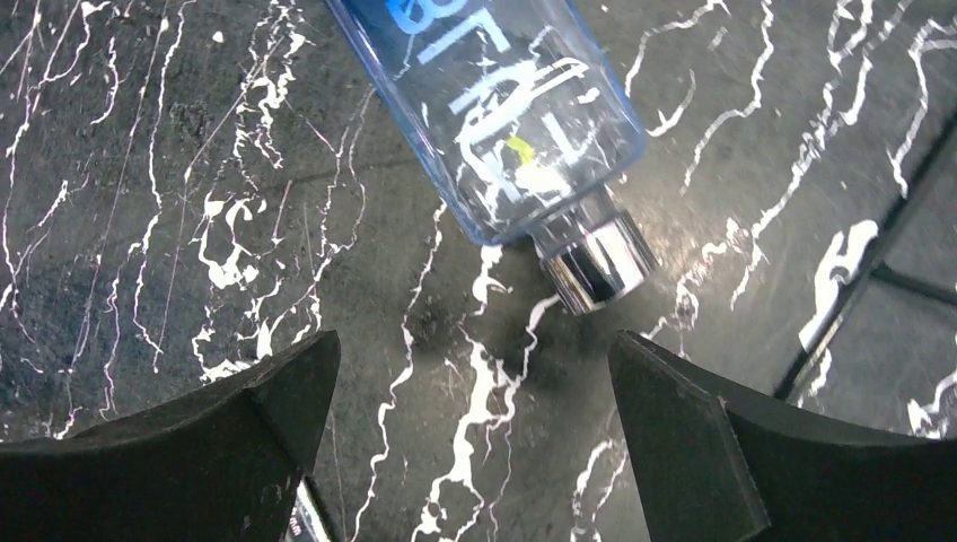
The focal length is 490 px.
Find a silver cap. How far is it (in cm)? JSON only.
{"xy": [603, 265], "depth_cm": 15.0}
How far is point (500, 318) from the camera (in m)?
0.20
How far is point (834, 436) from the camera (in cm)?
6.6
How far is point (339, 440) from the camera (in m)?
0.22
